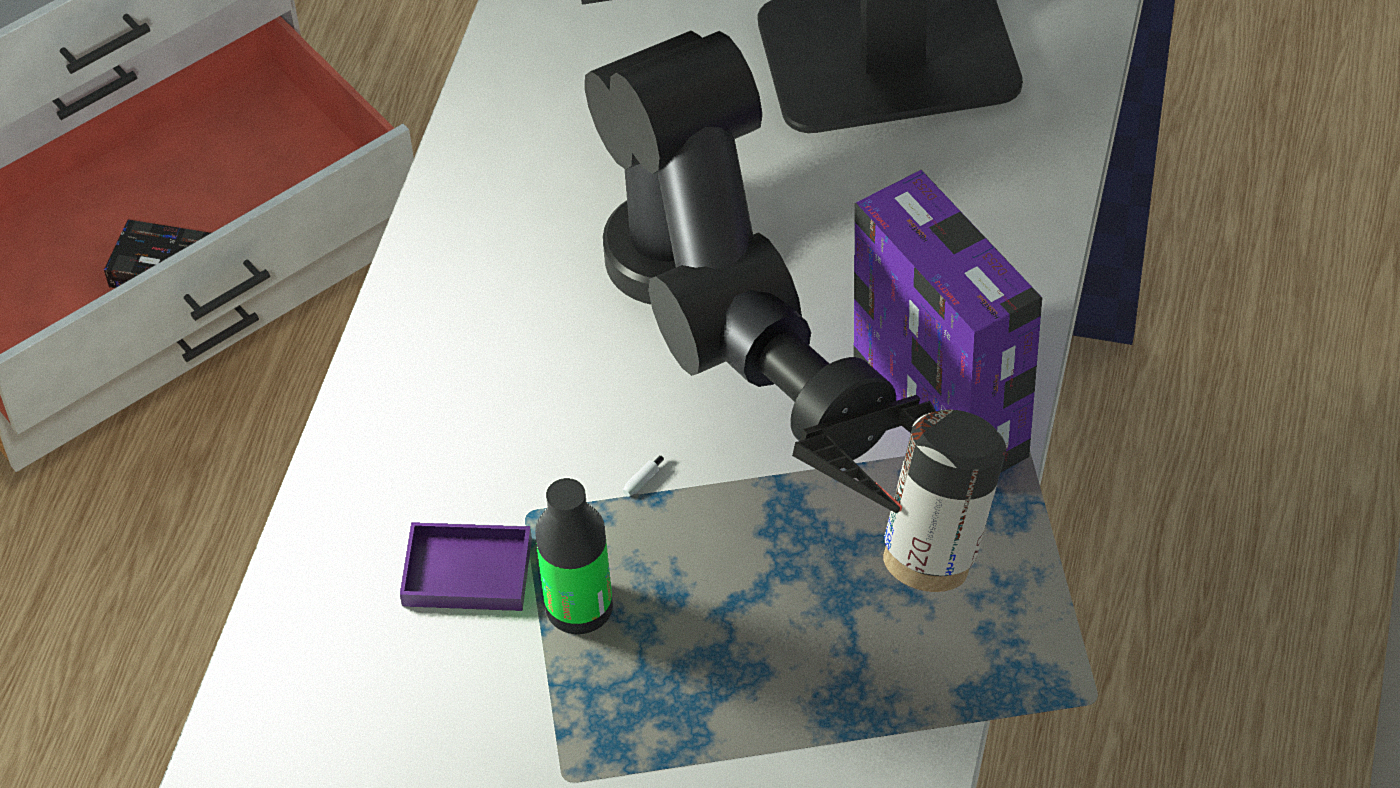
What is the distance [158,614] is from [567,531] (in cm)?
136.9

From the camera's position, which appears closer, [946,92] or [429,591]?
[429,591]

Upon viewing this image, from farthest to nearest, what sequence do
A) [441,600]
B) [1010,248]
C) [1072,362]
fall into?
[1072,362]
[1010,248]
[441,600]

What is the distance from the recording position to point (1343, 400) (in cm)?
363.1

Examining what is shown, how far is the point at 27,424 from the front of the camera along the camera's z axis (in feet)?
10.914

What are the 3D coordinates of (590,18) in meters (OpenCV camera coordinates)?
(-0.102, -0.348, 2.767)

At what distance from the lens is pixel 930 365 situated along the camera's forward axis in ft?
7.727

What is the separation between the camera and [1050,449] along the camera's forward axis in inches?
141.76

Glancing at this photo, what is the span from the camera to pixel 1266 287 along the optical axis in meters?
3.746

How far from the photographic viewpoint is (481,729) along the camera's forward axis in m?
2.290

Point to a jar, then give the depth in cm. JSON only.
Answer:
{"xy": [943, 499], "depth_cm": 214.8}

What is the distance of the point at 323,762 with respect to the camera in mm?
2277

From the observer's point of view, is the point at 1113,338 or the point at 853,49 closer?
the point at 853,49

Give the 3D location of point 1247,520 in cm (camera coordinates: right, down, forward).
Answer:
(64.7, 15.0, 352.5)

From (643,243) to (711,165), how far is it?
0.688 feet

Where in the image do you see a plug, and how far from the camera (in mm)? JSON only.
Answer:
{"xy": [642, 476], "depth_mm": 2421}

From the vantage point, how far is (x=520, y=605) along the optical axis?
2.350 metres

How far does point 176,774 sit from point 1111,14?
3.647 ft

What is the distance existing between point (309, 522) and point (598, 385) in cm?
26.8
